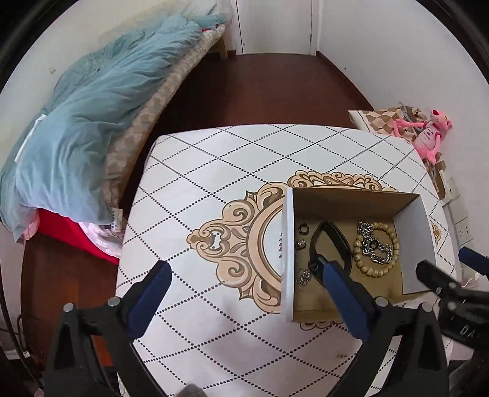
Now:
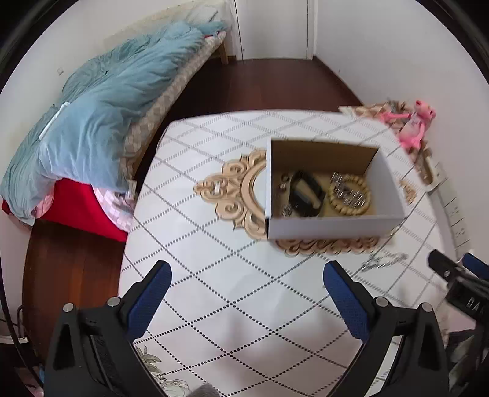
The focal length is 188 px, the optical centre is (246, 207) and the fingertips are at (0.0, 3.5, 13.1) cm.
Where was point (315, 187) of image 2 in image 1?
[341, 245]
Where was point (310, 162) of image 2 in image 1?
[335, 209]
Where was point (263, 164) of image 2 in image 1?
[277, 209]
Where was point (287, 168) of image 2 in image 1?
[307, 217]
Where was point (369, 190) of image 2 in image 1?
[398, 241]
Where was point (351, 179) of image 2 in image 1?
[379, 227]
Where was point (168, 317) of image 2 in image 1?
[165, 377]
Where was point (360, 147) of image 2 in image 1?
[399, 194]
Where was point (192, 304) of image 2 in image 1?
[194, 374]
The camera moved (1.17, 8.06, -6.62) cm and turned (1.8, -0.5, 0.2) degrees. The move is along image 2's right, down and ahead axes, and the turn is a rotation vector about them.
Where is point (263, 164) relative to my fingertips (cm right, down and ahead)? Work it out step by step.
Match in image 1: (277, 209)
Lens distortion: small
Without the rotation = (277, 209) rotated by (-1.8, 0.5, -0.2) degrees = (279, 215)
Shift in y = 215 - 164 = 51 px
Pixels from centre = 215 - 207 = 8 px
Depth = (focal length * move down - pixels from centre * move ahead) / shift = (188 * 8.06 - 8 * (-6.62)) / 51 = (1515.28 - (-52.96)) / 51 = 1568.24 / 51 = 30.7 cm
Right of the camera ≈ 3.0 cm
Down from the camera ≈ -7.3 cm
Offset = (right, down, depth) - fingertips = (3.0, -7.3, 30.7) - (0.0, 3.5, 13.1) = (3.0, -10.8, 17.6) cm
Between the fingers? no
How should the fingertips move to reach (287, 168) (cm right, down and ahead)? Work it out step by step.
Match in image 1: (307, 217)
Lens distortion: small
Without the rotation = (307, 217) rotated by (-1.8, 0.5, -0.2) degrees = (309, 223)
Shift in y = 223 - 168 = 55 px
Pixels from centre = 223 - 207 = 16 px
Depth = (focal length * move down - pixels from centre * move ahead) / shift = (188 * 8.06 - 16 * (-6.62)) / 55 = (1515.28 - (-105.92)) / 55 = 1621.2 / 55 = 29.5 cm
Right of the camera ≈ 6.8 cm
Down from the camera ≈ -6.4 cm
Offset = (right, down, depth) - fingertips = (6.8, -6.4, 29.5) - (0.0, 3.5, 13.1) = (6.8, -9.9, 16.4) cm
Between the fingers? no
